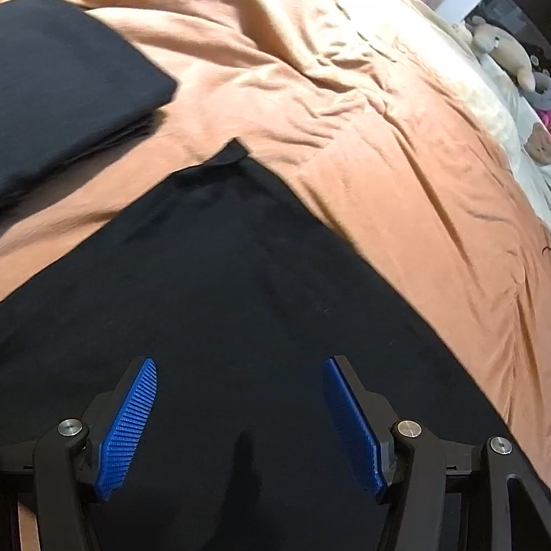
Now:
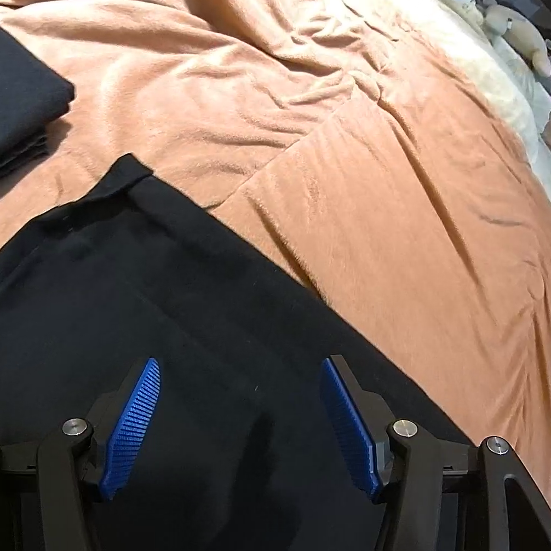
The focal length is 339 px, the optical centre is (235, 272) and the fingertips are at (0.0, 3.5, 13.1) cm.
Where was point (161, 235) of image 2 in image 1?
[261, 196]
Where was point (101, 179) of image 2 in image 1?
[219, 153]
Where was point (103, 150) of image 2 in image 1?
[196, 136]
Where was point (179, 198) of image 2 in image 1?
[269, 174]
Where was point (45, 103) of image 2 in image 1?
[160, 91]
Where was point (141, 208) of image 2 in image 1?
[247, 175]
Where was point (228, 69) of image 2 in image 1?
[273, 83]
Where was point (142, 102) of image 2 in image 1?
[216, 103]
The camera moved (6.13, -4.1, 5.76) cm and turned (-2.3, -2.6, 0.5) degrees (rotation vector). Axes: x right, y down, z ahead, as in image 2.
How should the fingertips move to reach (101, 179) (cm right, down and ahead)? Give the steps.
Match in image 1: (219, 153)
Lens distortion: too large to triangulate
Depth ≈ 17.9 cm
Right of the camera ≈ -7.7 cm
Down from the camera ≈ -5.3 cm
From the fingertips = (right, down, depth) - fingertips = (-7.7, -5.3, 17.9) - (0.0, 3.5, 13.1) = (-7.7, -8.8, 4.8) cm
Between the fingers? no
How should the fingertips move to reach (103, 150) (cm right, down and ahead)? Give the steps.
Match in image 1: (196, 136)
Lens distortion: too large to triangulate
Depth ≈ 19.0 cm
Right of the camera ≈ -8.2 cm
Down from the camera ≈ -7.6 cm
From the fingertips = (right, down, depth) - fingertips = (-8.2, -7.6, 19.0) - (0.0, 3.5, 13.1) = (-8.2, -11.1, 5.9) cm
Between the fingers? no
